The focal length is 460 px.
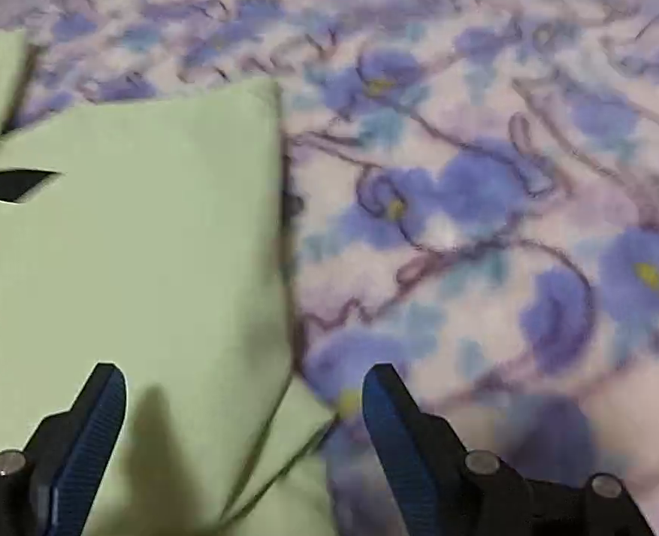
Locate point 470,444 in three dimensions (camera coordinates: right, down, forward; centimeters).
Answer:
(4.5, 5.4, 13.2)

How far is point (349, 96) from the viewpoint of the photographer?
0.230 metres

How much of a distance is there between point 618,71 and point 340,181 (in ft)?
0.555

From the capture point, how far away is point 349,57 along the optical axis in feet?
0.811

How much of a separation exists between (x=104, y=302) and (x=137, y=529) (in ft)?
0.327

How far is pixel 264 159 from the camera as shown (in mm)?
199

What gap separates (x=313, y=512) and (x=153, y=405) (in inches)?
2.54

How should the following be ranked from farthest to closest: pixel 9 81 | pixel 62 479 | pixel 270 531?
pixel 9 81, pixel 270 531, pixel 62 479

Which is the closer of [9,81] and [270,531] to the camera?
[270,531]

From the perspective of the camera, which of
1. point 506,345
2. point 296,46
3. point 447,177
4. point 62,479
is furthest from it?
point 296,46

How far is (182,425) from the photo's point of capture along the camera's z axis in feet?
0.451

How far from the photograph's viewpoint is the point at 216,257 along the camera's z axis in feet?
0.567

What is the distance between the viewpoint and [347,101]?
229 millimetres

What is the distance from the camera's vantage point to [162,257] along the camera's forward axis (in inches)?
7.20

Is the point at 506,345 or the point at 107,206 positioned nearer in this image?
the point at 506,345

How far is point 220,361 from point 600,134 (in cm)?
18.7

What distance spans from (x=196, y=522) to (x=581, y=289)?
0.483 ft

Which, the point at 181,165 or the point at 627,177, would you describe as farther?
the point at 181,165

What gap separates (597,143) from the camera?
0.176 meters

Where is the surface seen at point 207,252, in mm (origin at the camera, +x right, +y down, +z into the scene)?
(-48, -6, 176)

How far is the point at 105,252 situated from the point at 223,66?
0.495ft

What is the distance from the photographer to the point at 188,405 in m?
0.141

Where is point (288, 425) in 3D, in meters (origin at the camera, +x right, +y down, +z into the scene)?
(-0.012, 0.050, 0.141)
